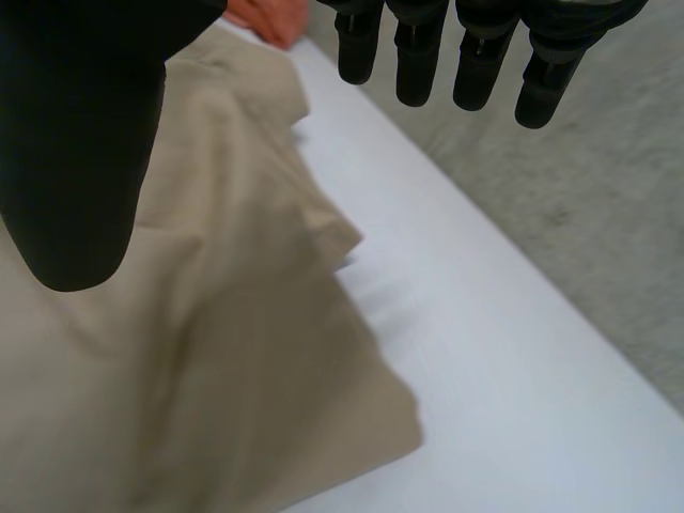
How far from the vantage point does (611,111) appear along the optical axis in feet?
1.721

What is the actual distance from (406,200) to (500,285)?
15.5cm

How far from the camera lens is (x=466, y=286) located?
0.460 meters

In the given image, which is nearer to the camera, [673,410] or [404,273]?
[404,273]

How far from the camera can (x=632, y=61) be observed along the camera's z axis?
50.2 cm

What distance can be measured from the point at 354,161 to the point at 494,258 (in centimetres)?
22.5

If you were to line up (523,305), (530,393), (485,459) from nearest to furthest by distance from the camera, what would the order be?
(485,459) < (530,393) < (523,305)

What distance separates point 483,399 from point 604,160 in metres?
0.383

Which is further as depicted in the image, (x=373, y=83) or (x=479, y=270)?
(x=373, y=83)

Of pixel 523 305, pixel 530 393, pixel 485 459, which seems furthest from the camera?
pixel 523 305

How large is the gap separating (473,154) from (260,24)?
374 millimetres

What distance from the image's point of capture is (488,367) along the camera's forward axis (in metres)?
0.379

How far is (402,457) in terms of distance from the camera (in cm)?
25.9

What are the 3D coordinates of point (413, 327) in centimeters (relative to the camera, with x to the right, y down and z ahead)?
(6.4, 6.4, 36.2)

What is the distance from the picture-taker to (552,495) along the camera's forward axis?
1.002ft

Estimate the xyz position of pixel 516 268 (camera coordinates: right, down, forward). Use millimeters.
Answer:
(245, 22, 576)

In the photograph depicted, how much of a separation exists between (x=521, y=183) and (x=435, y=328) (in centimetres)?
33.7

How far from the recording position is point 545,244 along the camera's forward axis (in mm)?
604

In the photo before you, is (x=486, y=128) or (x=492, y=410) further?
(x=486, y=128)

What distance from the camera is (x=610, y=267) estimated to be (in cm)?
56.0

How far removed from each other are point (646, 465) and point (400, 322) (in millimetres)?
293

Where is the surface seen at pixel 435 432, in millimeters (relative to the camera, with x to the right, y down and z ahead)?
(67, 124, 289)

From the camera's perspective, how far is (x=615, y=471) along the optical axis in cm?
37.0
